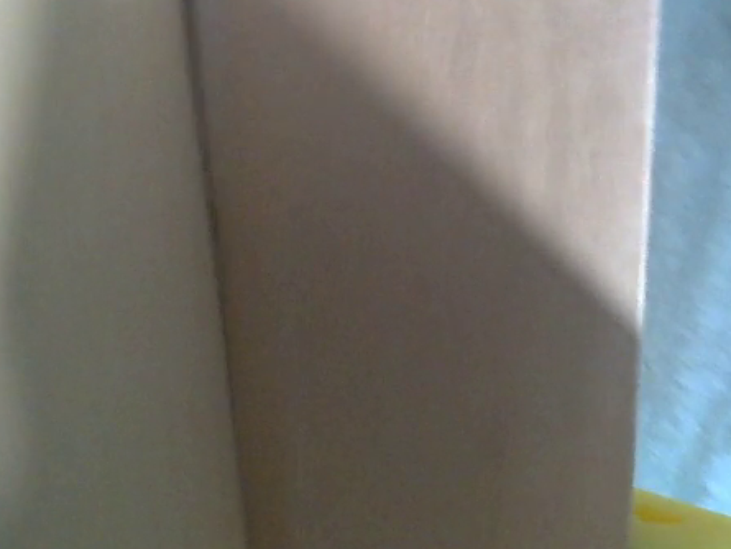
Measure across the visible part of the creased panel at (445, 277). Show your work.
Physical size ≈ 4.0 cm
Opposite edges: (222, 277), (641, 277)
Size in the image = 641 − 222 = 419 px
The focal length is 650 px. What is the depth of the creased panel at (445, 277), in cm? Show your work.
Depth = focal length × physical size ÷ size in the image = 650 × 4.0 ÷ 419 = 6.2 cm
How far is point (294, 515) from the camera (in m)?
0.066
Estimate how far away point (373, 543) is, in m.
0.065
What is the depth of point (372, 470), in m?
0.064
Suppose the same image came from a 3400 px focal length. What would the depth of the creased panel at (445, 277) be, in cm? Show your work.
Depth = focal length × physical size ÷ size in the image = 3400 × 4.0 ÷ 419 = 32.5 cm
